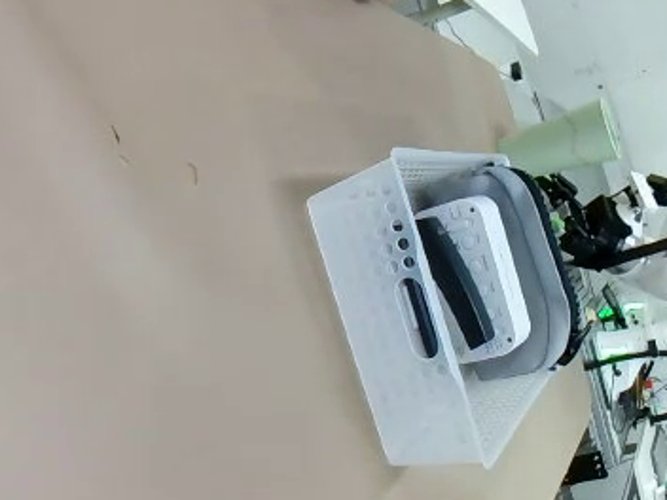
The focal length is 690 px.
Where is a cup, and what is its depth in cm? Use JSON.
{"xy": [563, 142], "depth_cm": 87.7}
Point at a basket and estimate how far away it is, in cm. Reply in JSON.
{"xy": [421, 408], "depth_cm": 44.6}
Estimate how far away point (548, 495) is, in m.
0.78
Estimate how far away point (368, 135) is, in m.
0.56
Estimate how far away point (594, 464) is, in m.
2.04
